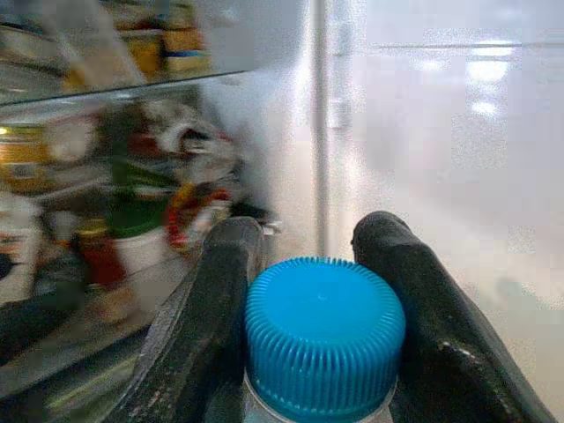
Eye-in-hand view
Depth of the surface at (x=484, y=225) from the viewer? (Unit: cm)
31.3 centimeters

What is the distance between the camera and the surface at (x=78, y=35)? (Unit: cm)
37.0 centimeters

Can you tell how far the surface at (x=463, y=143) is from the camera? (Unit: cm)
30.5 centimeters

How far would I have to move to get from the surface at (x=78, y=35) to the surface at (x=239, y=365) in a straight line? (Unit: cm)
41.9 centimeters

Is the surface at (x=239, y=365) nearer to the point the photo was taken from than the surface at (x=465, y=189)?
yes

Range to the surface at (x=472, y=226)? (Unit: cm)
32.3 centimeters

